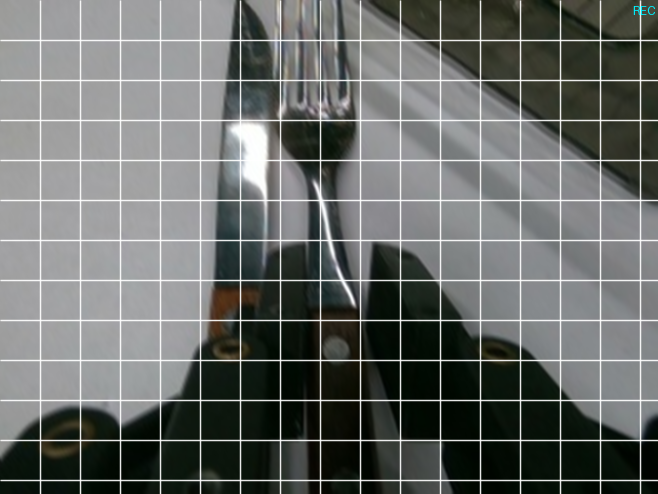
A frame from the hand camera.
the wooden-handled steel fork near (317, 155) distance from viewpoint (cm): 13
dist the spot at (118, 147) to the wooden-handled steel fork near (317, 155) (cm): 6
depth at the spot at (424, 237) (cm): 12
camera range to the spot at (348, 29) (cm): 15
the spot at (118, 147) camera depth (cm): 13
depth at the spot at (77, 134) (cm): 13
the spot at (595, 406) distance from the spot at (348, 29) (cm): 13
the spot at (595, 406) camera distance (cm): 11
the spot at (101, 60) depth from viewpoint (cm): 14
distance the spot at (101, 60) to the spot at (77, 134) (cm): 3
